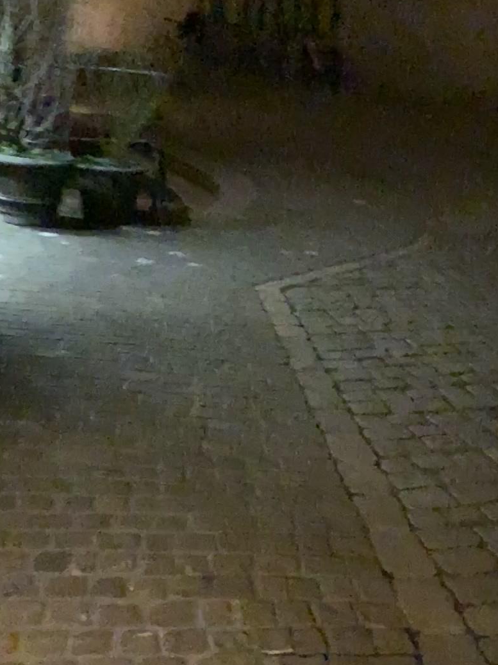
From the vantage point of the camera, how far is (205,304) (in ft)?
16.0

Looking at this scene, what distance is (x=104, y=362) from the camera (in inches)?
155

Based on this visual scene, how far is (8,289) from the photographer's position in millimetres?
4710

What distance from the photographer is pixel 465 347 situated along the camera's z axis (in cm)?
455

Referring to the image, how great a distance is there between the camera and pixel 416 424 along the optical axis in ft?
11.8

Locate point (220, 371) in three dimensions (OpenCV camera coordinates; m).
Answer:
(-0.11, 0.15, 3.98)

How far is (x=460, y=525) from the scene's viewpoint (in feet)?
9.29

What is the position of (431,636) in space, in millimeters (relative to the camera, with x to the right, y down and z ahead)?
(420, 699, 2277)

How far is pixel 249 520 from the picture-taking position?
2.77 m

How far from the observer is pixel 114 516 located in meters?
2.73

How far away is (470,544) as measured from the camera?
2721 millimetres
